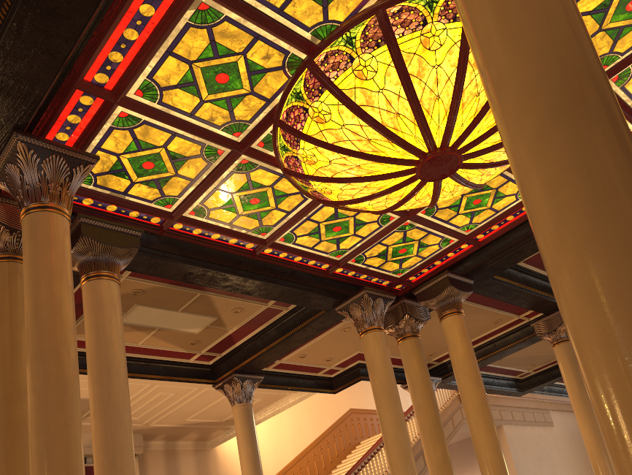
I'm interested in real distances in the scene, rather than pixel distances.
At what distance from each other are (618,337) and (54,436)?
3.92 metres

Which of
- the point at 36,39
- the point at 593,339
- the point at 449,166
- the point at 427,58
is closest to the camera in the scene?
the point at 593,339

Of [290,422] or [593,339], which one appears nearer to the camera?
[593,339]

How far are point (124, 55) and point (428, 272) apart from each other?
5550 millimetres

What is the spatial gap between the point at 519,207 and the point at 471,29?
6352 millimetres

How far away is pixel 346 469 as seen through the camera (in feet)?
56.6

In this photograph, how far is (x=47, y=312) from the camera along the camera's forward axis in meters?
4.79

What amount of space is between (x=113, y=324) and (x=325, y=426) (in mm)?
13825

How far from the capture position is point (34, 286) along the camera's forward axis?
16.1 ft

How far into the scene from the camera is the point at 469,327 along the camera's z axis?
11.9 meters

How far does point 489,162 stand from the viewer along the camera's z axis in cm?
645

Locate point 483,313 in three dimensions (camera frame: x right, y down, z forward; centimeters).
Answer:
(307, 135, 1139)

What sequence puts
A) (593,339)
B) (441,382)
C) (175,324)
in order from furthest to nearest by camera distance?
(441,382)
(175,324)
(593,339)

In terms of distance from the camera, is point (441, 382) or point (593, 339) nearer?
point (593, 339)

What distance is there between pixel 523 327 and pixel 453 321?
4215 mm

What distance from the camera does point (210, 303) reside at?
904 cm

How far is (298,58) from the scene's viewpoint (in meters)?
5.60

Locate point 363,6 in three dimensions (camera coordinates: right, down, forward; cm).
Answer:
(35, -173, 529)

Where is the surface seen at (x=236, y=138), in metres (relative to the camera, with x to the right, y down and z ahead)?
(-0.75, -0.89, 6.26)

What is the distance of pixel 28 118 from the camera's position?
17.1 feet

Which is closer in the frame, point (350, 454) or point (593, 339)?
point (593, 339)

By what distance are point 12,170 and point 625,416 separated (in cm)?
514

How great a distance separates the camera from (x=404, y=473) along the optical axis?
7729mm
